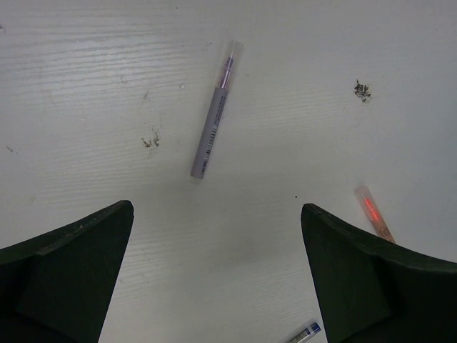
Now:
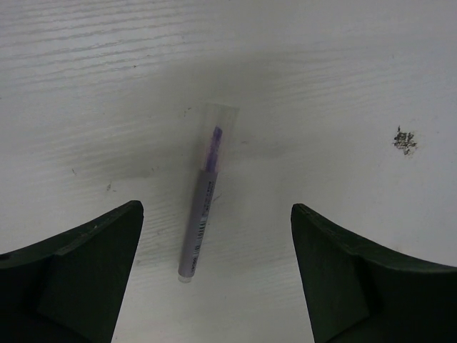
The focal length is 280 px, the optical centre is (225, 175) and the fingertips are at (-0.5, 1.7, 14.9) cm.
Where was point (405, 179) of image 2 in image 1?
[364, 122]
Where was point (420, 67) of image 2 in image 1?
[369, 37]
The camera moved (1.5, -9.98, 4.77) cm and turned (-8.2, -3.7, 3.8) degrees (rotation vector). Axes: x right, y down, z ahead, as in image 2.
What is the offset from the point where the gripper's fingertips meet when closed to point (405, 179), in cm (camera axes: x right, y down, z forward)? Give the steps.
In image 1: (364, 122)
Lens distortion: small
Without the rotation = (364, 122) rotated by (8.2, 3.7, -3.8) degrees = (388, 66)
Shift in y = 66 - 179 = -113 px
Pixels from centre = 66 - 175 = -109 px
Depth = (focal length * move down - pixels from centre * move ahead) / shift = (280 * (-9.98) - (-109) * 4.77) / (-113) = (-2794.4 - (-519.93)) / (-113) = -2274.47 / (-113) = 20.1 cm
Right of the camera ~ 13.1 cm
Down from the camera ~ 0.3 cm
Offset = (right, down, depth) - fingertips = (13.1, 0.3, 20.1) - (-0.5, 1.7, 14.9) = (13.6, -1.4, 5.2) cm
Would the fingertips close on that exact spot? no
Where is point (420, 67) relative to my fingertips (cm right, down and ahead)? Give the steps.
In image 1: (369, 37)
Lens distortion: small
Without the rotation = (369, 37) rotated by (8.2, 3.7, -3.8) degrees = (395, -35)
Shift in y = -35 - 67 = -102 px
Pixels from centre = -35 - 175 = -210 px
Depth = (focal length * move down - pixels from centre * move ahead) / shift = (280 * (-9.98) - (-210) * 4.77) / (-102) = (-2794.4 - (-1001.7)) / (-102) = -1792.7 / (-102) = 17.6 cm
Right of the camera ~ 12.4 cm
Down from the camera ~ -6.9 cm
Offset = (right, down, depth) - fingertips = (12.4, -6.9, 17.6) - (-0.5, 1.7, 14.9) = (12.9, -8.6, 2.7) cm
Would the fingertips close on that exact spot? no
